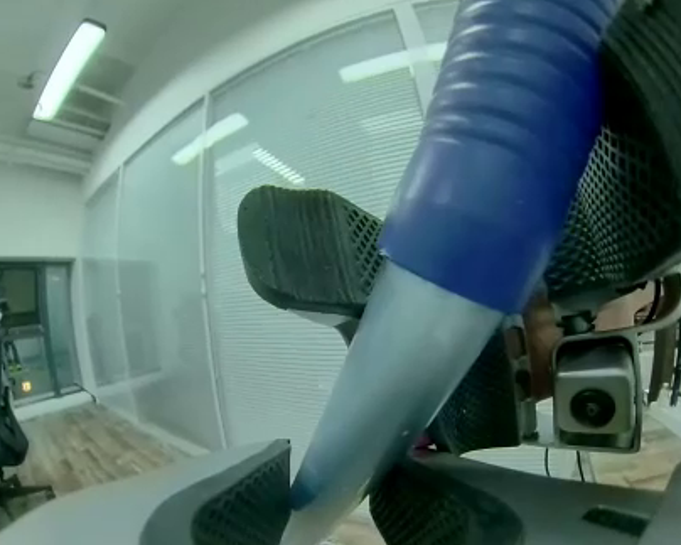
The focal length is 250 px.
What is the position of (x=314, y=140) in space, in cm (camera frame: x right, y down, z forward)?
(-11.2, -59.6, 111.2)

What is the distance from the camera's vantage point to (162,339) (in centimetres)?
148.3

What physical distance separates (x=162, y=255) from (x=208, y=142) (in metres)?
0.784

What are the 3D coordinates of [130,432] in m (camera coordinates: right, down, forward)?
(-1.874, 1.353, 1.555)

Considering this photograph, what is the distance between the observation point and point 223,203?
129.7cm

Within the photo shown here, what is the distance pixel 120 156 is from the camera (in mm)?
1904

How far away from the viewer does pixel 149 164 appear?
167.4 centimetres

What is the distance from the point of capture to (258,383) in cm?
114.9

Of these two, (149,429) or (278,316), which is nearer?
(278,316)

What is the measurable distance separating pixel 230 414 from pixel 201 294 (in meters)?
0.710

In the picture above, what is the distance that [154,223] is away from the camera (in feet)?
5.157

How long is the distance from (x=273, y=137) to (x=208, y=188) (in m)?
0.485

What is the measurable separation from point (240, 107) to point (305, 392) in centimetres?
157.9

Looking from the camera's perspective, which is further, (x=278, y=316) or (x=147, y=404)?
(x=147, y=404)

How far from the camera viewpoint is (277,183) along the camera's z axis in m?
1.172

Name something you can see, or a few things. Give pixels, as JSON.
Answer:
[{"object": "blue handle", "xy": [496, 105]}, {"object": "pole", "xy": [361, 409]}]

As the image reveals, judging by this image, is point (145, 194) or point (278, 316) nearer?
point (278, 316)

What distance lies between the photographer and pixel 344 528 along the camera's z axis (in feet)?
2.780
